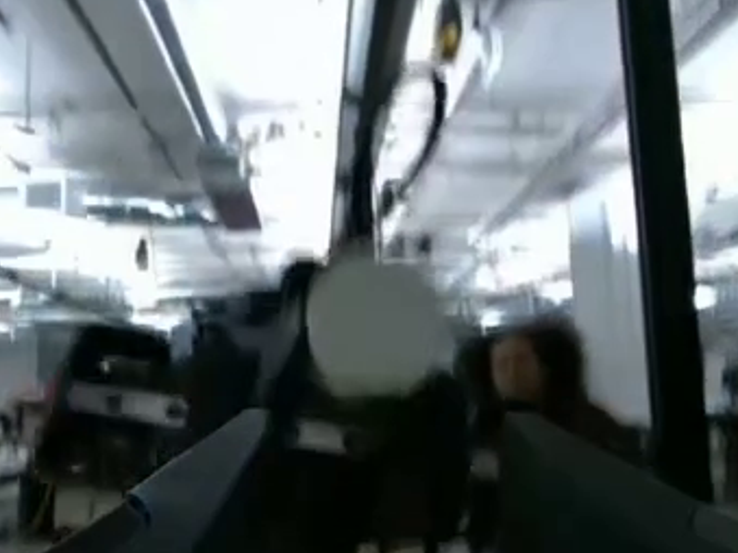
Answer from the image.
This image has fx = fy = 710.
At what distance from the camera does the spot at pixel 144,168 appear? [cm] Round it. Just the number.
473

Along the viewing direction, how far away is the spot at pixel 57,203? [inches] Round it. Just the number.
189

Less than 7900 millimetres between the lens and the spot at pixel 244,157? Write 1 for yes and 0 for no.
1

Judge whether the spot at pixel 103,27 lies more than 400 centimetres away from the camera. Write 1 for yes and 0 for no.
0

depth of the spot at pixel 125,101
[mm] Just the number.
3956

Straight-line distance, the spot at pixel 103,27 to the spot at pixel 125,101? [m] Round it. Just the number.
0.64

